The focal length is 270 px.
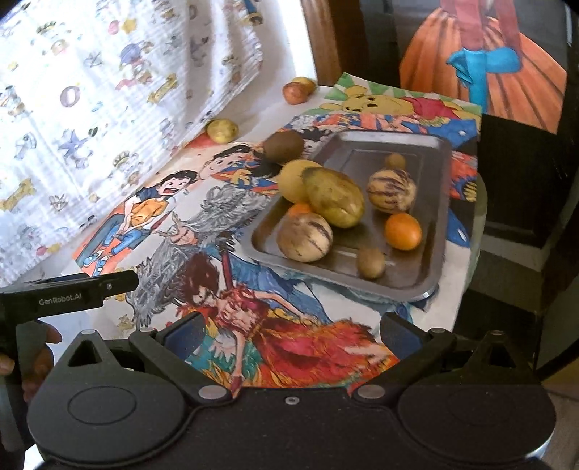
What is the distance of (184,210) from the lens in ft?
1.21

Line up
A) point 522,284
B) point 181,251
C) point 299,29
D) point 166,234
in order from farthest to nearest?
point 522,284
point 299,29
point 166,234
point 181,251

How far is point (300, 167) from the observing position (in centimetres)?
29.9

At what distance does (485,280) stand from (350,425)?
42.38 inches

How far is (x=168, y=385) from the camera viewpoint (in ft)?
0.18

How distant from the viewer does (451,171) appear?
0.29 meters

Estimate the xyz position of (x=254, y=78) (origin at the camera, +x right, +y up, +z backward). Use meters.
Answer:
(-0.089, 0.403, -0.543)

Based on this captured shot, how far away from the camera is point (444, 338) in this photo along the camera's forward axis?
0.258 feet

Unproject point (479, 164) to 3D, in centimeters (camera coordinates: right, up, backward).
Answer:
(68.8, 31.2, -78.5)

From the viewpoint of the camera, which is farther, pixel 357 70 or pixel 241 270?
pixel 357 70

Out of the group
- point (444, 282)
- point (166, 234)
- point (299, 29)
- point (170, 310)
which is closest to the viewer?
point (444, 282)

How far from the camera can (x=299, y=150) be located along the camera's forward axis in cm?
39.7

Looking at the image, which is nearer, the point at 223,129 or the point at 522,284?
the point at 223,129

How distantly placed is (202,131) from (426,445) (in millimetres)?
589

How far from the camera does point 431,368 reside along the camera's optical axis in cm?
6.6

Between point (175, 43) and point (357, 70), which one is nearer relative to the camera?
point (175, 43)

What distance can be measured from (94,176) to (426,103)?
2.229 feet

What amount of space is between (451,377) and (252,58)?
2.188ft

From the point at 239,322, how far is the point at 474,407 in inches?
8.45

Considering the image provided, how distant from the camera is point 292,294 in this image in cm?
24.7

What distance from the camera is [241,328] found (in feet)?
0.76

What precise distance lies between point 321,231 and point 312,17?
0.64m

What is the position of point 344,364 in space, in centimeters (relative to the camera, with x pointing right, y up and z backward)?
(3.9, -8.7, -18.7)
